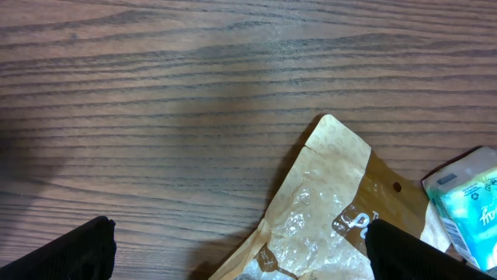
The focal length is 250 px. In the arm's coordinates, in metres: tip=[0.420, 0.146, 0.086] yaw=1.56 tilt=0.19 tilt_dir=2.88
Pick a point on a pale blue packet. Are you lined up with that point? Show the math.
Pale blue packet: pixel (461, 186)
Where the gripper would land: (240, 156)
Error right in the picture ≈ 0.144 m
Error up in the picture ≈ -0.012 m
Picture right, in the arm's axes = (cos(yaw), sin(yaw)) = (cos(1.56), sin(1.56)) = (0.011, 1.000)
Picture up, in the arm's axes = (-sin(yaw), cos(yaw)) = (-1.000, 0.011)
Move = error right · picture right + error up · picture up = 0.144 · (0.011, 1.000) + (-0.012) · (-1.000, 0.011) = (0.014, 0.144) m
New position = tip + move = (0.420, 0.146) + (0.014, 0.144) = (0.434, 0.290) m
Length of the move = √(0.014² + 0.144²) = 0.145 m
Lined up (within 0.02 m)? 0.145 ≥ 0.02, so no
